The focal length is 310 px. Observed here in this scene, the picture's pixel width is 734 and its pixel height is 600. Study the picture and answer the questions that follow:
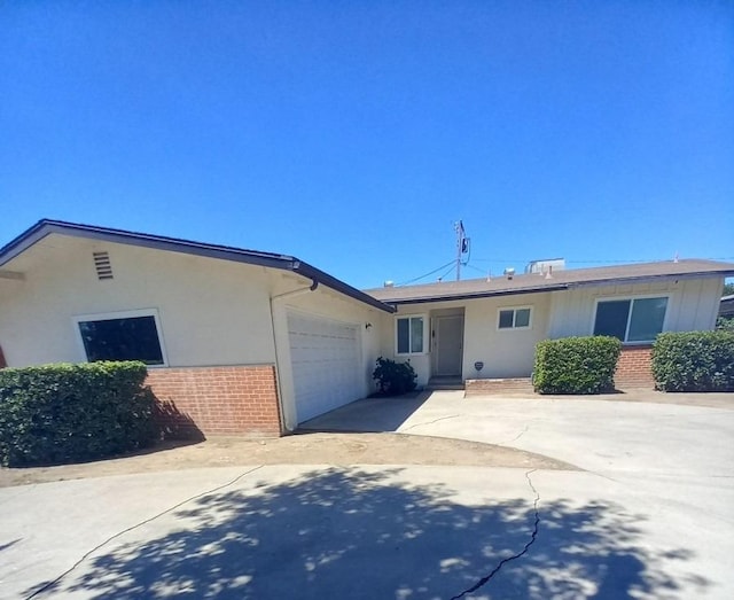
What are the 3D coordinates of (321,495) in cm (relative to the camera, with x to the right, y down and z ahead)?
(-52, 224, 361)

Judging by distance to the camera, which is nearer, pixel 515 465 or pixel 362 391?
pixel 515 465

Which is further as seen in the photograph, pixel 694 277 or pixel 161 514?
pixel 694 277

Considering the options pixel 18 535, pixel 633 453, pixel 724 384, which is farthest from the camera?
pixel 724 384

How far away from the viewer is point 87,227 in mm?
5879

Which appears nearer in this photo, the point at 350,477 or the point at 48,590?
the point at 48,590

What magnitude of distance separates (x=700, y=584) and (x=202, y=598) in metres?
3.38

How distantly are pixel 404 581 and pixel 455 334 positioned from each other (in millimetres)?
11266

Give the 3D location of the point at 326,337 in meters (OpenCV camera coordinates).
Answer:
(-1.09, 1.02, 8.45)

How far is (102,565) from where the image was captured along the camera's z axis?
8.61ft

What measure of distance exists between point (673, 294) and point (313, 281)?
1090cm

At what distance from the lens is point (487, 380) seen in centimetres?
1052

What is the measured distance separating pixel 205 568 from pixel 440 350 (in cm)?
1148

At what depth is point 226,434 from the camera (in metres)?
6.14

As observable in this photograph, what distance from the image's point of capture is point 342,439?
18.6ft

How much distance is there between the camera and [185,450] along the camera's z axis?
5613 millimetres

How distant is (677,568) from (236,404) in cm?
607

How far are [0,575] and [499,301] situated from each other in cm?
1172

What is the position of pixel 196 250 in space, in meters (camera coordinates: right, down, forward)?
(-3.02, -0.88, 5.58)

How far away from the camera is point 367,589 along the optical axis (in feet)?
7.16

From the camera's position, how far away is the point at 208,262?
6082mm

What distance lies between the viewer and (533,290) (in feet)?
32.2

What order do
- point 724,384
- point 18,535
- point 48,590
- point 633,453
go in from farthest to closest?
point 724,384, point 633,453, point 18,535, point 48,590
